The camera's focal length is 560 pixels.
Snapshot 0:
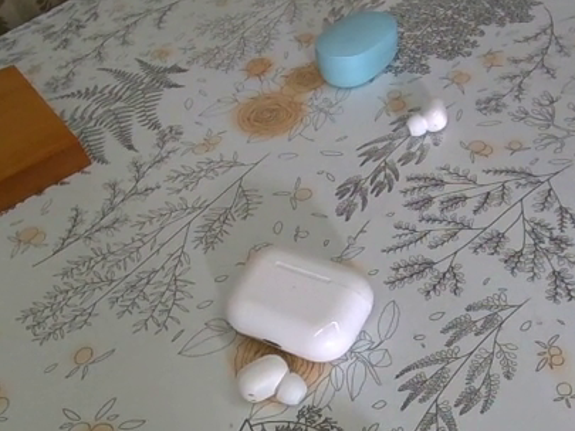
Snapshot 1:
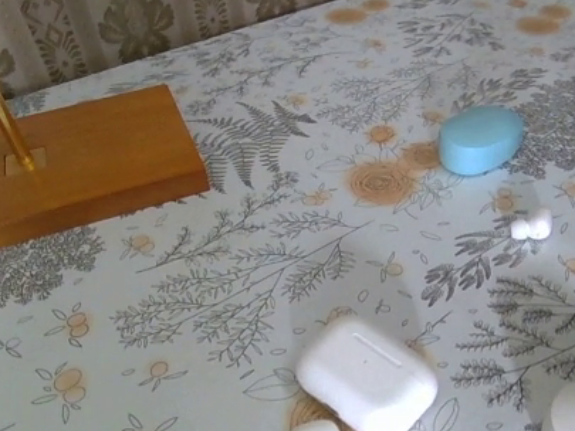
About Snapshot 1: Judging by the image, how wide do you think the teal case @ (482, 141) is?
2 inches
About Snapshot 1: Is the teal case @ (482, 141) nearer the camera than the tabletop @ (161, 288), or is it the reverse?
the tabletop
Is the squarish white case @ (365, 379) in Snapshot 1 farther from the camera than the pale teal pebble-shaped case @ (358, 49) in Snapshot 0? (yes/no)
no
